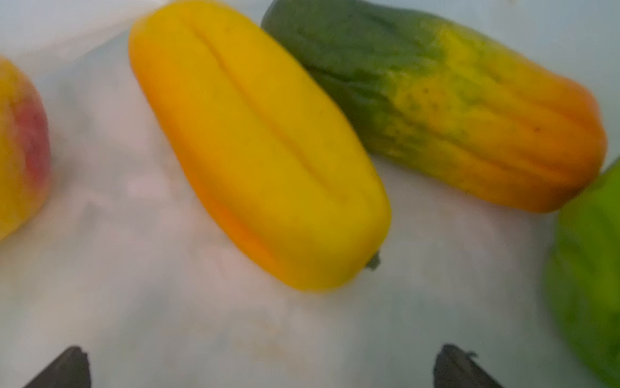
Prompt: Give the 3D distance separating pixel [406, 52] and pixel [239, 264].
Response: The distance is about 8.9 cm.

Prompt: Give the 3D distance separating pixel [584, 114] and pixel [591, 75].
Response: The distance is about 7.1 cm.

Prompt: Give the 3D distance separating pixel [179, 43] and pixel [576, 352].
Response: The distance is about 14.9 cm.

